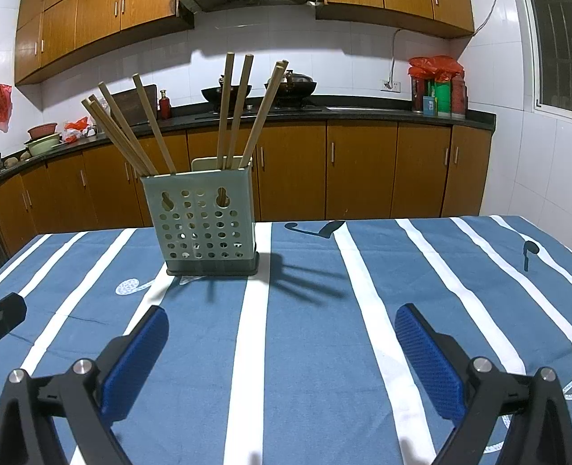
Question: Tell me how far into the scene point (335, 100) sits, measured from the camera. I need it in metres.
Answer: 1.801 metres

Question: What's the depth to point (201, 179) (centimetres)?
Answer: 29.1 centimetres

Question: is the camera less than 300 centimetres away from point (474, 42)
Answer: Yes

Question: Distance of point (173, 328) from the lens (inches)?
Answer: 10.6 inches

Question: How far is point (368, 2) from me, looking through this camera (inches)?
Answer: 46.9 inches

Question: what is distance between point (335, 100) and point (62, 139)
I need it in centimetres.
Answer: 222.4 centimetres

